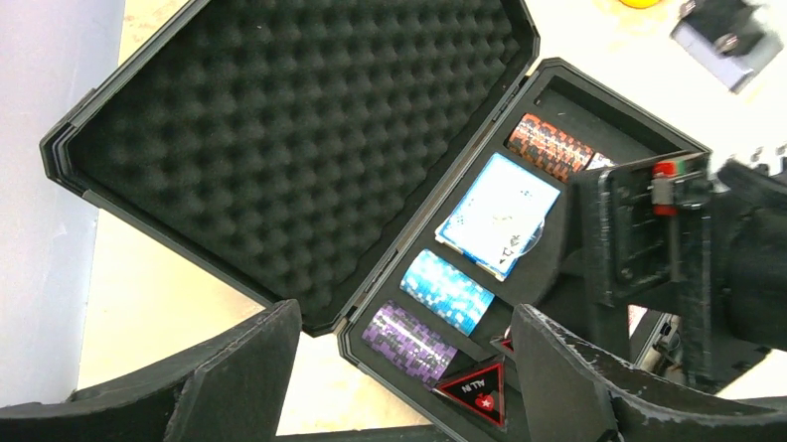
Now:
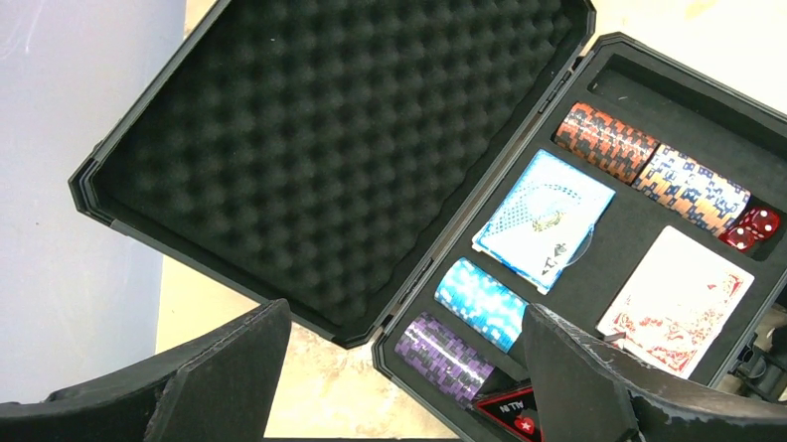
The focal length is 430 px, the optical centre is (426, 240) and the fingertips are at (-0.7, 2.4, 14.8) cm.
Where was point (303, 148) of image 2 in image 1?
[281, 135]
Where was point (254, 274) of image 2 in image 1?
[224, 259]
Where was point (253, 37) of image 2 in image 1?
[240, 22]
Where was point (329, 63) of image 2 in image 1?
[310, 56]
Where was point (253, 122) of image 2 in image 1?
[235, 105]
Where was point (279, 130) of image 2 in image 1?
[258, 116]
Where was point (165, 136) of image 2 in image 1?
[144, 110]
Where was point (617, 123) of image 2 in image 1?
[561, 133]
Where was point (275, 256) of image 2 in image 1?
[246, 242]
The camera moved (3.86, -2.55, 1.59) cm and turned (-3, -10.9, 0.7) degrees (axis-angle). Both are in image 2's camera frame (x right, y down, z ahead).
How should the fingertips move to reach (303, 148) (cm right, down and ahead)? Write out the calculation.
Match in image 1: (281, 135)
Lens distortion: small
With the camera's turn undone = (281, 135) rotated by (3, 10.9, -0.7) degrees = (365, 117)
Disparity in x = 365 - 303 = 62 px
Pixels from centre = 365 - 426 = -61 px
Depth = (focal length × move right - pixels from centre × move ahead) / disparity = (430 × 3.86 - (-61) × 1.59) / 62 = (1659.8 - (-96.99)) / 62 = 1756.79 / 62 = 28.3 cm
Right of the camera = (x - centre x) × depth / focal length = (303 - 426) × 28.3 / 430 = -8.1 cm
Down from the camera = (y - centre y) × depth / focal length = (148 - 240) × 28.3 / 430 = -6.1 cm
Offset = (right, down, depth) - fingertips = (-8.1, -6.1, 28.3) - (-0.7, 2.4, 14.8) = (-7.4, -8.5, 13.5) cm
Would the fingertips close on that exact spot? no
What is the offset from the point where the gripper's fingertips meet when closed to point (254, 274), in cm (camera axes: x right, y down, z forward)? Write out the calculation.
Match in image 1: (224, 259)
Lens distortion: small
With the camera's turn undone = (224, 259) rotated by (3, 10.9, -0.7) degrees = (317, 238)
Disparity in x = 317 - 254 = 63 px
Pixels from centre = 317 - 426 = -109 px
Depth = (focal length × move right - pixels from centre × move ahead) / disparity = (430 × 3.86 - (-109) × 1.59) / 63 = (1659.8 - (-173.31)) / 63 = 1833.11 / 63 = 29.1 cm
Right of the camera = (x - centre x) × depth / focal length = (254 - 426) × 29.1 / 430 = -11.6 cm
Down from the camera = (y - centre y) × depth / focal length = (274 - 240) × 29.1 / 430 = 2.3 cm
Offset = (right, down, depth) - fingertips = (-11.6, 2.3, 29.1) - (-0.7, 2.4, 14.8) = (-10.9, -0.1, 14.3) cm
Would the fingertips close on that exact spot? no
